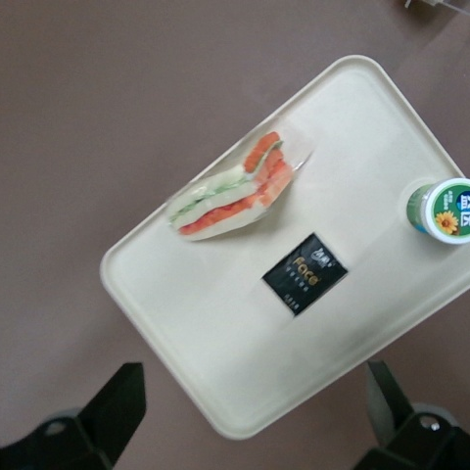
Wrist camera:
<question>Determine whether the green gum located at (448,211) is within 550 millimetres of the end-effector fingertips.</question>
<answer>yes</answer>
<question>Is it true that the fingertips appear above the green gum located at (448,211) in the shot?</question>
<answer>no</answer>
